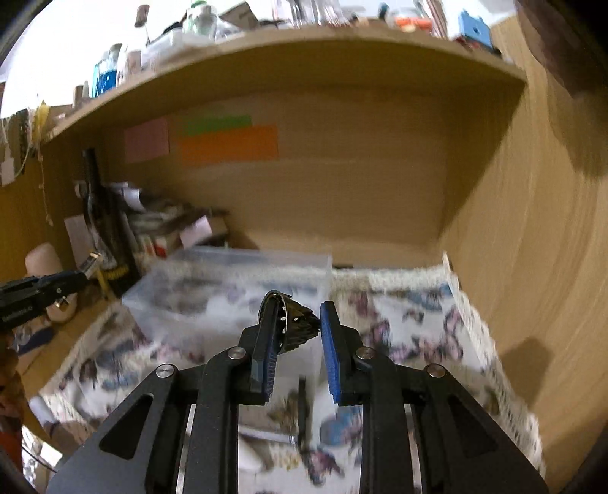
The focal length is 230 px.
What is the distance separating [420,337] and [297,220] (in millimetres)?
301

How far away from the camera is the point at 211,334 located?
22.3 centimetres

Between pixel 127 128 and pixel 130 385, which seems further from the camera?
pixel 127 128

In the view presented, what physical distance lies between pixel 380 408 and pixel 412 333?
0.888 ft

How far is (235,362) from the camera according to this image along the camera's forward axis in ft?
0.24

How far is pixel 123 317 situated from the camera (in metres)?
0.31

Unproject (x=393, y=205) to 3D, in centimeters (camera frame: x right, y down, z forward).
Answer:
(17.6, -8.6, 40.7)

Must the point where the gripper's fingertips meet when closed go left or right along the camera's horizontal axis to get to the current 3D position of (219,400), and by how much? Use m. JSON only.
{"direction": "left", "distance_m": 0.024}

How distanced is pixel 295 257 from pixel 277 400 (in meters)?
0.20

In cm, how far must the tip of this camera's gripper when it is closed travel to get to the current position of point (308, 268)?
28.5

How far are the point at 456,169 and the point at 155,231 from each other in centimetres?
54.3

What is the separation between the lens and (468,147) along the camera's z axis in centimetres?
26.8

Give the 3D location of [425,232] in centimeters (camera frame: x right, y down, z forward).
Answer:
(25.2, -3.8, 41.7)

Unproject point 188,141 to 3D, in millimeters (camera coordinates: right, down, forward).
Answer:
(-221, -223, 399)

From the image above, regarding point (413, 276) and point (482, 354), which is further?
point (413, 276)

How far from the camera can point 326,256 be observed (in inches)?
13.18

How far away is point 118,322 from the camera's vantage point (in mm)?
295

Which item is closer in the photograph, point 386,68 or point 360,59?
point 360,59

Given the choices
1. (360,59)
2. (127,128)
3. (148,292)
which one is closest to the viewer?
(360,59)

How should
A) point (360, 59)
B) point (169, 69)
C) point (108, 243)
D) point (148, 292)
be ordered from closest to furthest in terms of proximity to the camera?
point (169, 69) < point (360, 59) < point (148, 292) < point (108, 243)

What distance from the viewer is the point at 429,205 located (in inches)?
15.39

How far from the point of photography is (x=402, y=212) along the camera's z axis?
1.342 feet

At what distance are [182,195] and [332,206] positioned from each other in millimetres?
317

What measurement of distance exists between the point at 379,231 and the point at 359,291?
13.4 centimetres

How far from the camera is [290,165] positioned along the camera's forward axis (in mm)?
403

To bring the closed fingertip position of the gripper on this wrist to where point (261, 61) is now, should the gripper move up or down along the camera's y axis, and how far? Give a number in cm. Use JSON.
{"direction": "up", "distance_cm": 24.1}

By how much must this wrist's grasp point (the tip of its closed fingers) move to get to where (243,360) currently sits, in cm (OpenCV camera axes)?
(-2.1, 0.2, -5.4)
